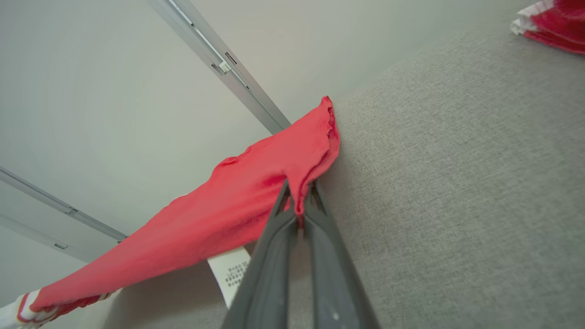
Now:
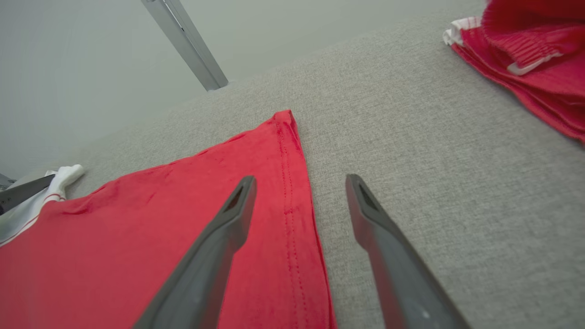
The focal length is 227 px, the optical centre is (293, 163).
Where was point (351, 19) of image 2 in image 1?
[398, 39]
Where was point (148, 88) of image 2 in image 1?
[226, 143]
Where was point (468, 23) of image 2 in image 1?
[536, 8]
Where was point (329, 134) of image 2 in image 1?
[417, 145]
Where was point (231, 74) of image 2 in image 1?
[292, 116]
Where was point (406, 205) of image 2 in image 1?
[528, 197]
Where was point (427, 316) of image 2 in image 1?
on the gripper
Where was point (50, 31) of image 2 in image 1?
[152, 113]
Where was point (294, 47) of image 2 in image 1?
[346, 79]
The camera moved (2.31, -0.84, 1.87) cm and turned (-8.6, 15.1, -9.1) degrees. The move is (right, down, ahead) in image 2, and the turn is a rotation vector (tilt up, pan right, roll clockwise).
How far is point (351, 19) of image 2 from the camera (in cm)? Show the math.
In image 1: (398, 39)
Lens distortion: small
Without the rotation = (398, 39) rotated by (8.6, -15.1, 9.1) degrees = (358, 20)
Disparity in x = 358 - 351 = 7 px, too small to triangulate
Depth ≈ 52.1 cm
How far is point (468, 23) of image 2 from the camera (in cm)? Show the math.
In image 1: (536, 8)
Lens distortion: too large to triangulate
Depth ≈ 17.3 cm
